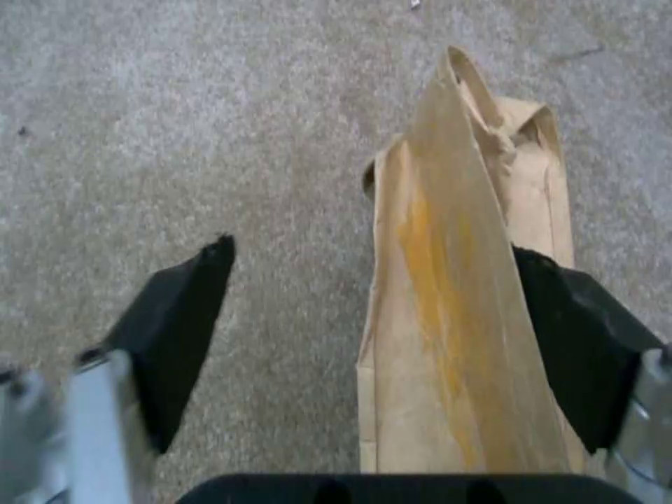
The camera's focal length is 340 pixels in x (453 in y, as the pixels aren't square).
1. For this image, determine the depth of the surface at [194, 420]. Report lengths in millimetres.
148 millimetres or so.
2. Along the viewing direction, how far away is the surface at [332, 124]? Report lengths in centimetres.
Somewhere near 21.5 centimetres.
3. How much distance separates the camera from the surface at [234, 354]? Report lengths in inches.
It's about 6.3 inches away.
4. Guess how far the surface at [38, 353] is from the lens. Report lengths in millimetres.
It's 158 millimetres away.
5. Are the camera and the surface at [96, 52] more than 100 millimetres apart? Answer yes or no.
yes
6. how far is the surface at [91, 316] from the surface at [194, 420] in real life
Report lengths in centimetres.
Best guess: 6.8 centimetres.
